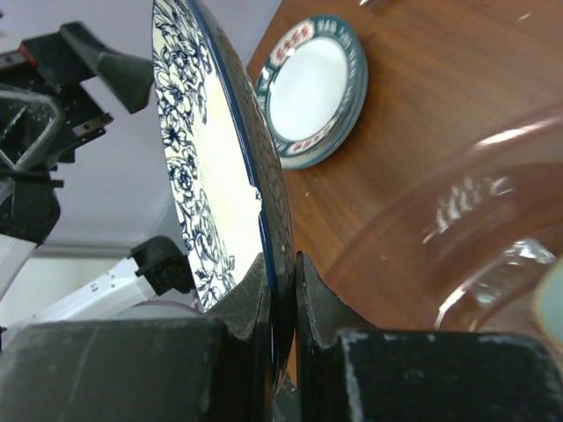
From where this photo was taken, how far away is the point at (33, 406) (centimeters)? It's roughly 2.9 centimeters from the lens.
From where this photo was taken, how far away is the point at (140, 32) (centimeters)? It's roughly 56.8 centimeters from the lens.
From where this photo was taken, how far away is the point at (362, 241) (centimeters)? It's roughly 42.5 centimeters from the lens.
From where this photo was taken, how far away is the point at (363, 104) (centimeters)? It's roughly 44.6 centimeters from the lens.
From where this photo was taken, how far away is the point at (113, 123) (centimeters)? It's roughly 65.8 centimeters from the lens.
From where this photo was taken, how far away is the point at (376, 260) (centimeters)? It's roughly 40.9 centimeters from the lens.
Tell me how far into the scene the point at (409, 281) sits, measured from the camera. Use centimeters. The camera is 37.7 centimeters from the point at (409, 281).
